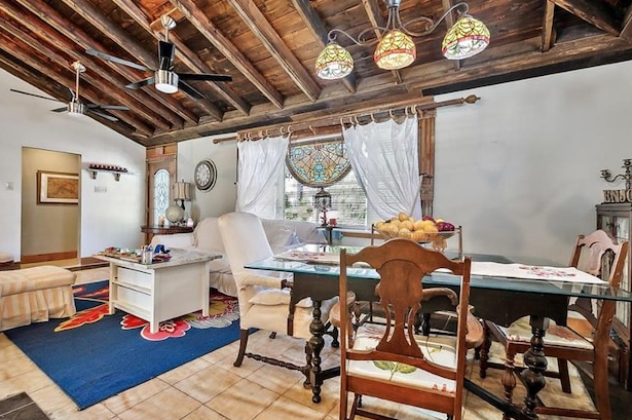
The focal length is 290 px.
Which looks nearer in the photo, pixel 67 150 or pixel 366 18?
pixel 366 18

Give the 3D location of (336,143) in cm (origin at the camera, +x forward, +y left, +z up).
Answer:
(403, -29, 93)

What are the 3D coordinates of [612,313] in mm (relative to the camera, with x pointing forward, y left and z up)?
(1370, -1415, -494)

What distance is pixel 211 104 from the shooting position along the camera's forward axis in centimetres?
466

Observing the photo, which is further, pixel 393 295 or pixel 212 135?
pixel 212 135

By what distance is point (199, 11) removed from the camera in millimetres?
2884

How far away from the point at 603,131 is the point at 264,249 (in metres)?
3.20

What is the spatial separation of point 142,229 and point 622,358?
669cm

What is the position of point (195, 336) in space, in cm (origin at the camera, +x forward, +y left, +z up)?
(261, 109, -114)

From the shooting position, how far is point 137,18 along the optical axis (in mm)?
3028

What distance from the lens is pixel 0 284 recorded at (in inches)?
102

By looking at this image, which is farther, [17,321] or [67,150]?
[67,150]

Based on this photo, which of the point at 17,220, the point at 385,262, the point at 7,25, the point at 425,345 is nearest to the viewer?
the point at 385,262

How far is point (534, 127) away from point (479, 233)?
1.18 meters

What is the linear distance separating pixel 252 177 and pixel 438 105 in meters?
2.81

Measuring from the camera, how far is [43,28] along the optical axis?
3.61 m

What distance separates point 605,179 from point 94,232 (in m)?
7.68

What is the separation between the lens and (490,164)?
306 cm

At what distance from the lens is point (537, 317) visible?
52.7 inches

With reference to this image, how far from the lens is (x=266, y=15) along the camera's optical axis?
115 inches

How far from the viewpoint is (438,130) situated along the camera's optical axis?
3335mm

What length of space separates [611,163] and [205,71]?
4466 millimetres

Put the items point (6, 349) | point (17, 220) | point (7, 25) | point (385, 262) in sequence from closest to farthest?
1. point (385, 262)
2. point (6, 349)
3. point (7, 25)
4. point (17, 220)
